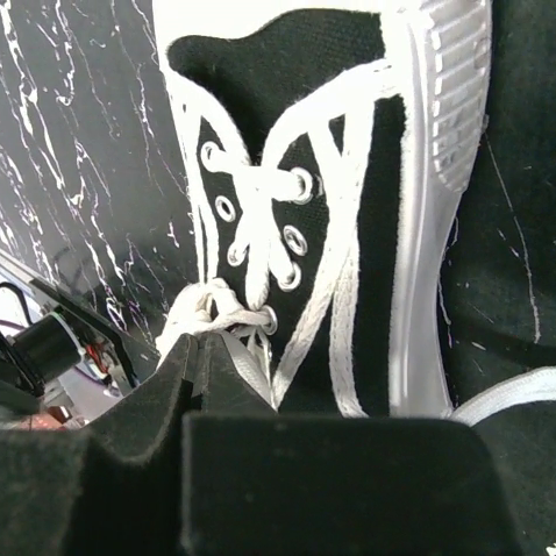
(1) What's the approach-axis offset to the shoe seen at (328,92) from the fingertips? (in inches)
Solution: 0.6in
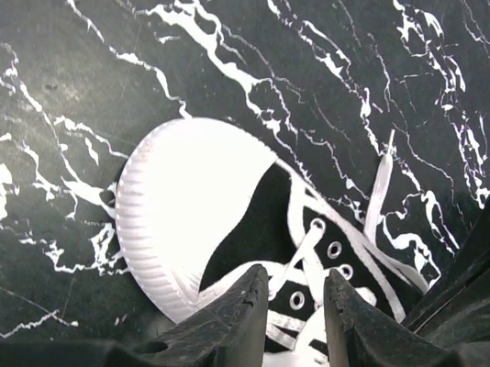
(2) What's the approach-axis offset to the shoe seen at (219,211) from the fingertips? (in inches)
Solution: 1.3in
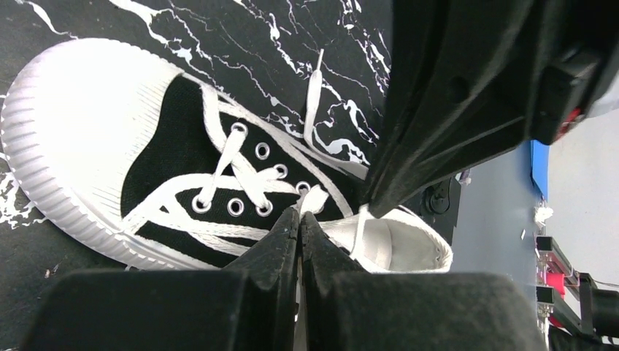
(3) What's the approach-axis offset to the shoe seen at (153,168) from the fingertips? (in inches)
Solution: 0.3in
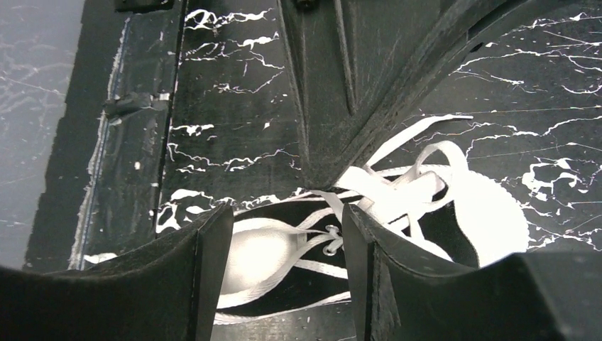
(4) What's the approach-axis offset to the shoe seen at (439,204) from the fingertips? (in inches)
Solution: 1.2in
